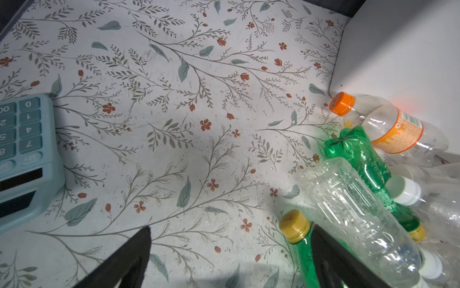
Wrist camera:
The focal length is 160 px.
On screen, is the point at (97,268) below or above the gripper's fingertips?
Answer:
Below.
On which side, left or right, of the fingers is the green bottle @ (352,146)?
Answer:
Right.
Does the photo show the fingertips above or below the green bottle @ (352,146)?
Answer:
Below.
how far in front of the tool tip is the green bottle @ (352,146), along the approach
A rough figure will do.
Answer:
Roughly 12 centimeters.
